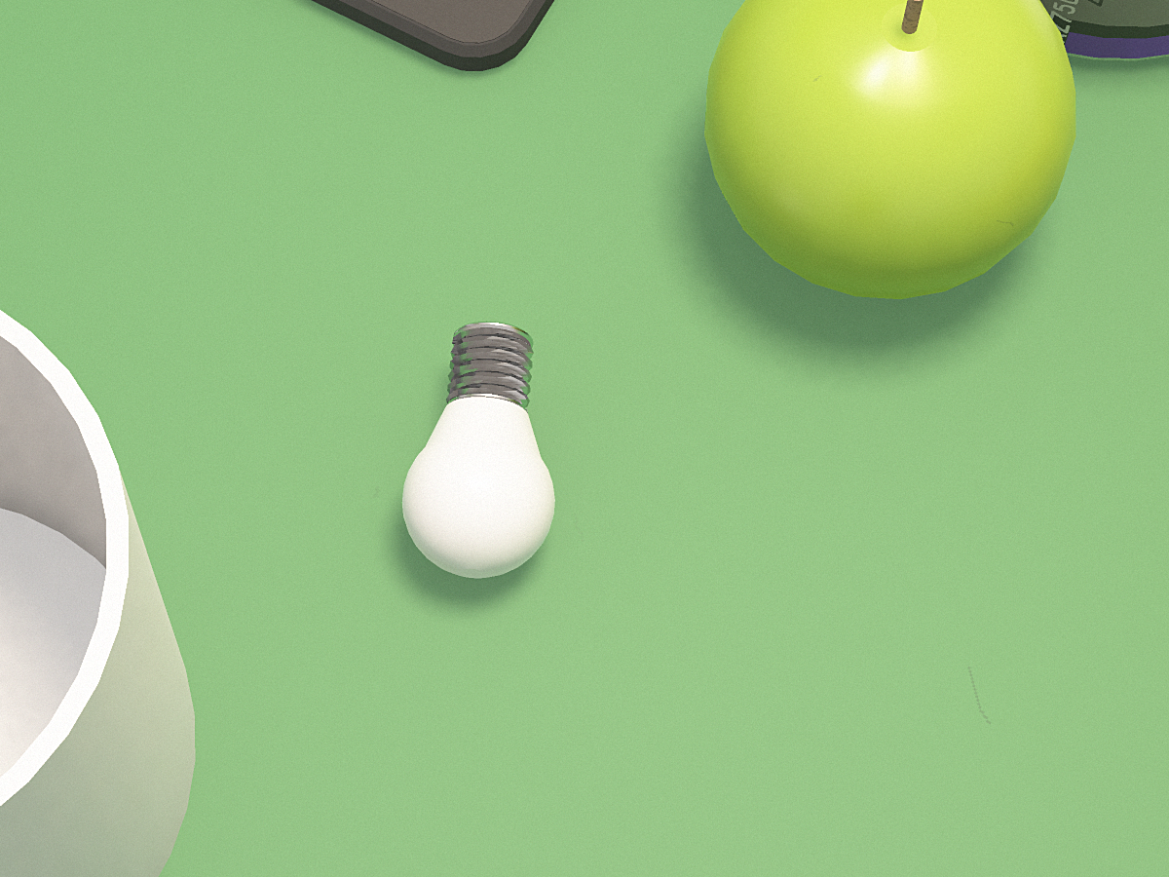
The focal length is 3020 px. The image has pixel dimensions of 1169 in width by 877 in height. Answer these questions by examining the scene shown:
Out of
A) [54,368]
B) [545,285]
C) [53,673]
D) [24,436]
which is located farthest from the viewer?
[545,285]

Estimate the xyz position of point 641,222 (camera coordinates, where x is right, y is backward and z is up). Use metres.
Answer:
(0.010, -0.529, 0.038)

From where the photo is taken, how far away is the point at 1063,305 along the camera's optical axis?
524mm

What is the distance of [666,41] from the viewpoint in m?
0.54

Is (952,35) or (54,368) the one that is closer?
(54,368)

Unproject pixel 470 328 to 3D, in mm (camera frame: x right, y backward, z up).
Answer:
(-19, -501, 18)

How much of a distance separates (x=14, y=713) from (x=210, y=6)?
0.449 feet

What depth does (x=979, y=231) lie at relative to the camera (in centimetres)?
48.7

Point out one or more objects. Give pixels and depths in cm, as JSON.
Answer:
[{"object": "bulb", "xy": [481, 462], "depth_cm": 48.4}]

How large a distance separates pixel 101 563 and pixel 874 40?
0.15 metres

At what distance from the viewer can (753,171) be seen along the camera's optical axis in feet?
1.60

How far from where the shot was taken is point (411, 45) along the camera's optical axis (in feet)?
1.77

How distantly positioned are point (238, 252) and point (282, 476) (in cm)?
4.3

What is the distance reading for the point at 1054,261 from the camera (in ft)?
1.73

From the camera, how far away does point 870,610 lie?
502 millimetres

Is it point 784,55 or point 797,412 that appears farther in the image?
point 797,412

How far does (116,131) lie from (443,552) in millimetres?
105

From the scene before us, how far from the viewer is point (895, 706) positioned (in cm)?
49.5
